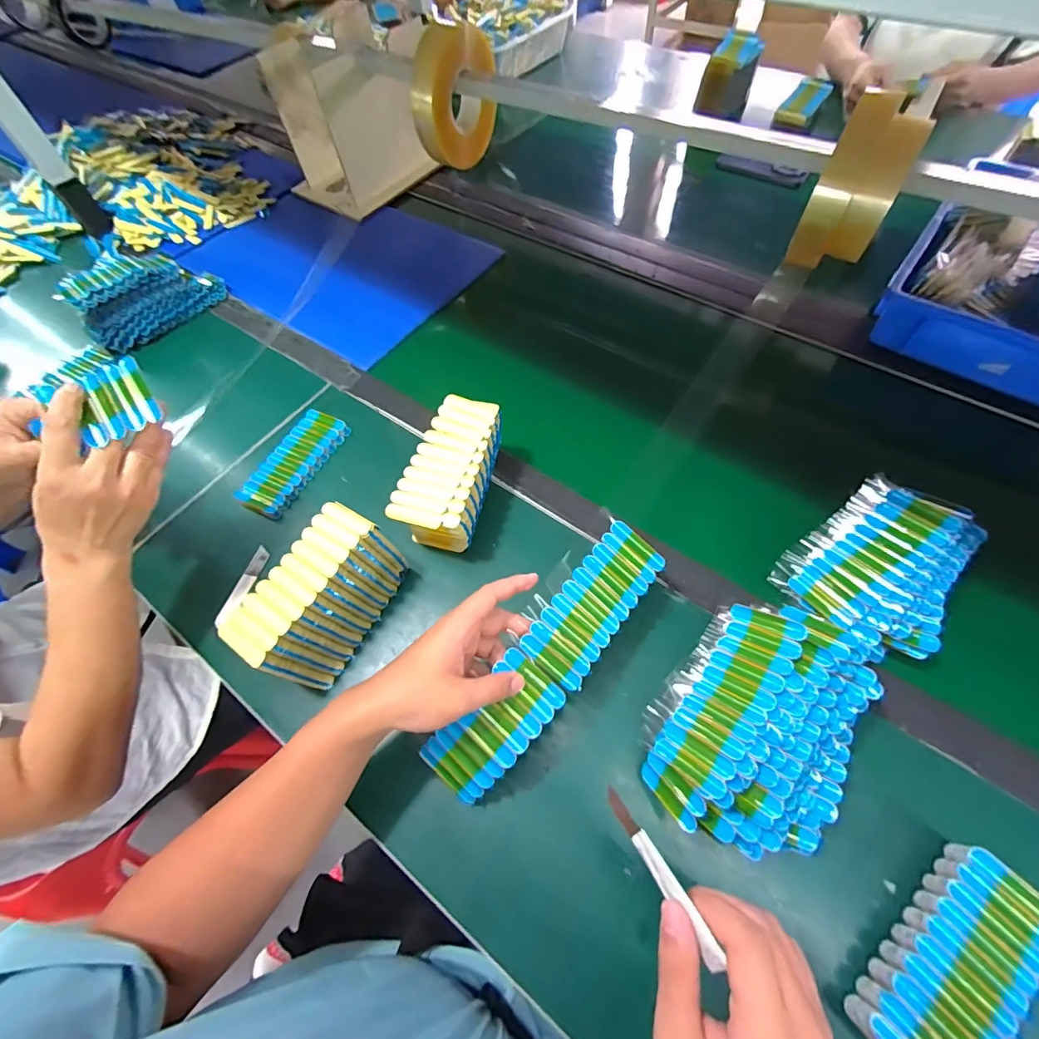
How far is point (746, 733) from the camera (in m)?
0.349
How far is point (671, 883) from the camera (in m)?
0.277
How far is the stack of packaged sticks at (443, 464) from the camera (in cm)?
52.9
